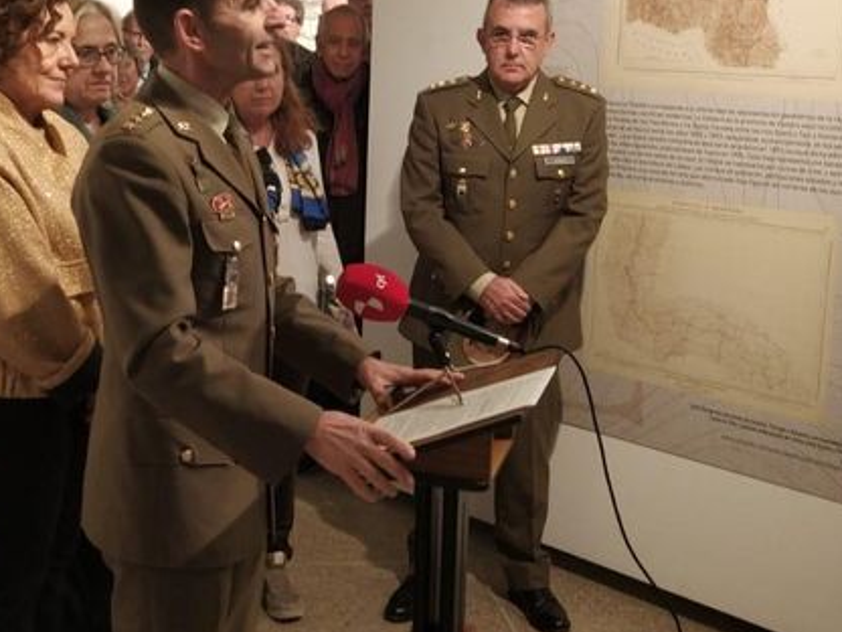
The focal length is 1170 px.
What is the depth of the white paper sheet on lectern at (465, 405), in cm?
161.0
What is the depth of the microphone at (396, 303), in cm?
199.8
